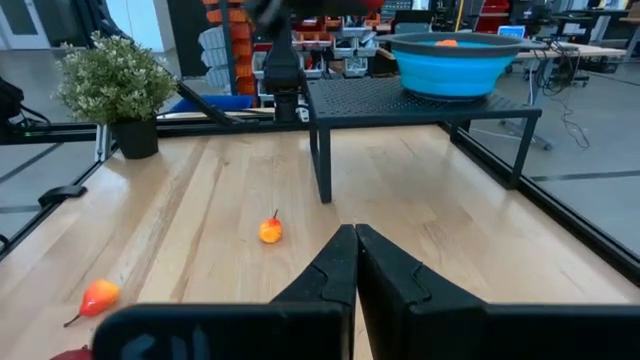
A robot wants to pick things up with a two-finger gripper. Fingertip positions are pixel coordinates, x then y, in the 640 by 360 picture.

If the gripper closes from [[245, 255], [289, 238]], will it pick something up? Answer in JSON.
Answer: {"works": false, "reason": "slips"}

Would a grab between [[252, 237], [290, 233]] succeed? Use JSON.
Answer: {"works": true}

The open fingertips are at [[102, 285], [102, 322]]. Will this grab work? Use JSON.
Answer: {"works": true}

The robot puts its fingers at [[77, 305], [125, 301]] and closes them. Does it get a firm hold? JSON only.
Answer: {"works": true}

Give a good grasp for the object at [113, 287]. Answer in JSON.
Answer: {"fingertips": [[67, 321], [131, 287]]}

